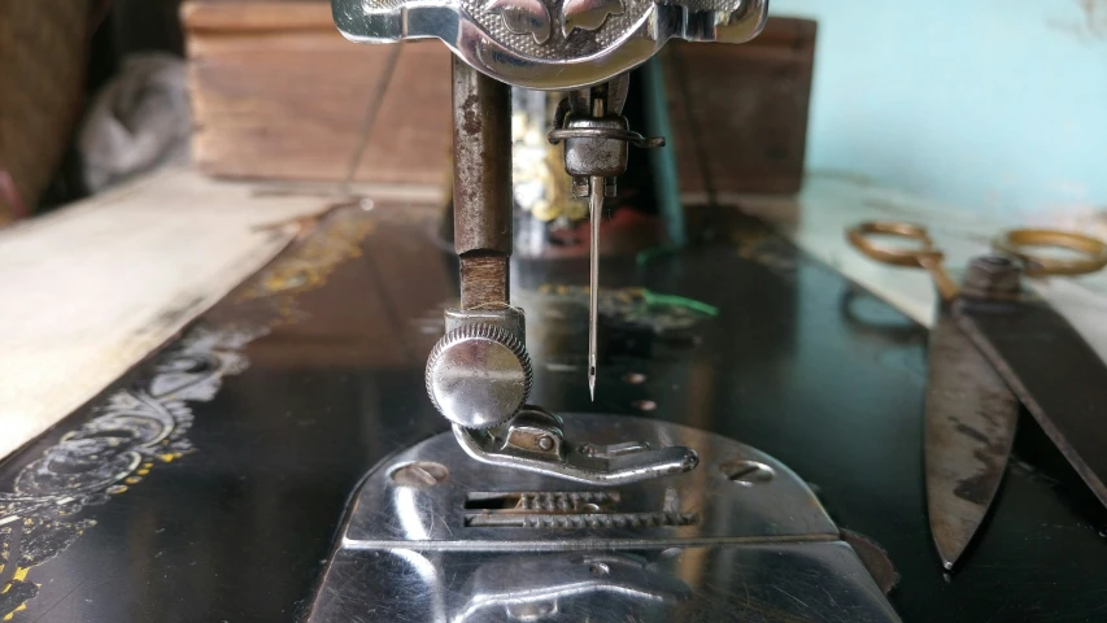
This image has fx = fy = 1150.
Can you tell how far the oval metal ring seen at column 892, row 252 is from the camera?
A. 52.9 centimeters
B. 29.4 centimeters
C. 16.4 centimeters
B.
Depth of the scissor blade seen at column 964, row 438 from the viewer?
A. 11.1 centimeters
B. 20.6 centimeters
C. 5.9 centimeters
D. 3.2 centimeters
B.
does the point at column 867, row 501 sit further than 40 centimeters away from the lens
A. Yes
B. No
B.
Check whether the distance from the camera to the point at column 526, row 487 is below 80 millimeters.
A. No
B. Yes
A.
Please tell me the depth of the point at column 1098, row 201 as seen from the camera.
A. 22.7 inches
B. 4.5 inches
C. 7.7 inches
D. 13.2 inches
D.
